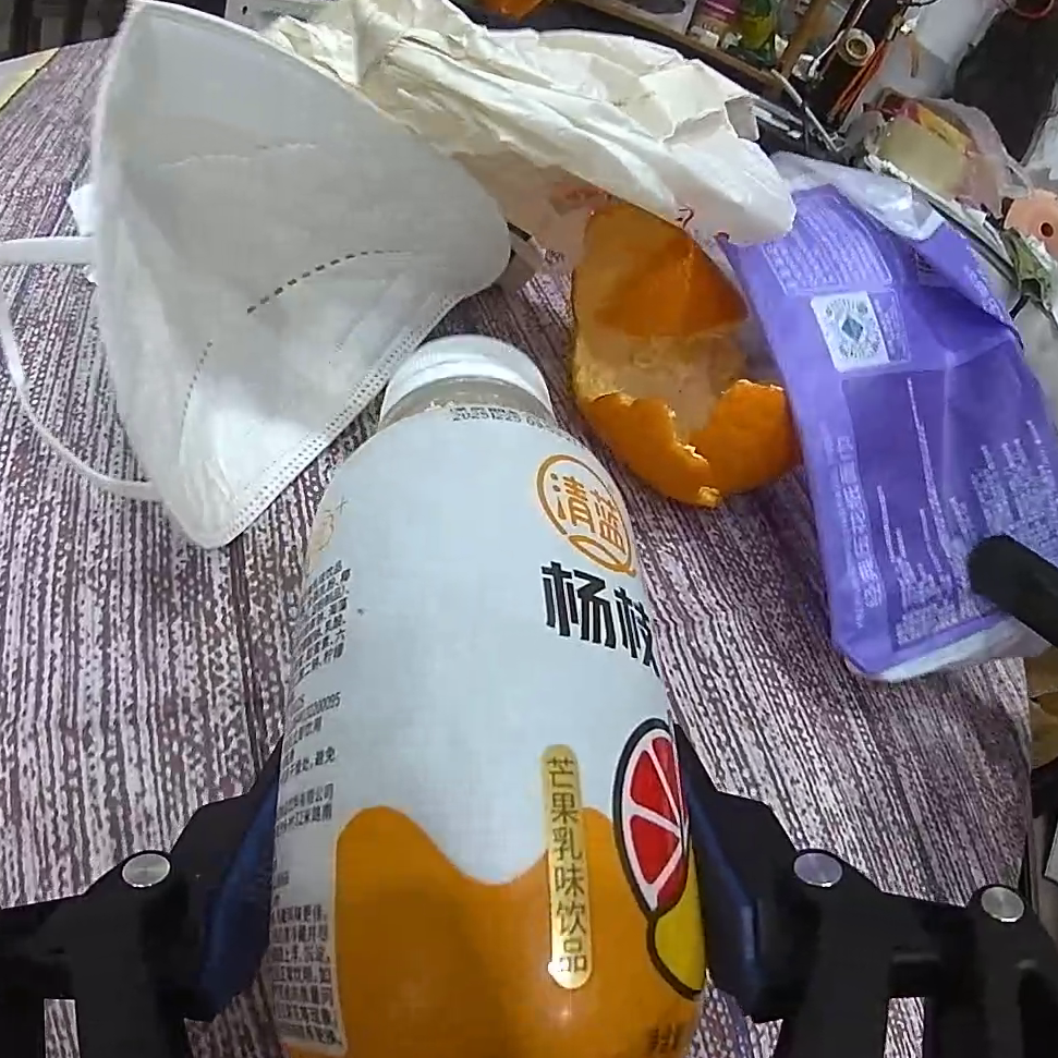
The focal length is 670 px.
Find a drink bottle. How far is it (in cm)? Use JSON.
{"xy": [484, 765], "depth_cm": 7.5}
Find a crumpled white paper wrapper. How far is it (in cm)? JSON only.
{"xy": [538, 87], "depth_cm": 11.8}
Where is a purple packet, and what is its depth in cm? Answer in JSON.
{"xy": [920, 425], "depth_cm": 15.6}
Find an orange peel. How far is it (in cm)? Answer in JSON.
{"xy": [669, 371], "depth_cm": 18.0}
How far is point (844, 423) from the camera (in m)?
0.159
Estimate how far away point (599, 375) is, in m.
0.186
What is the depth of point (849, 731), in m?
0.173
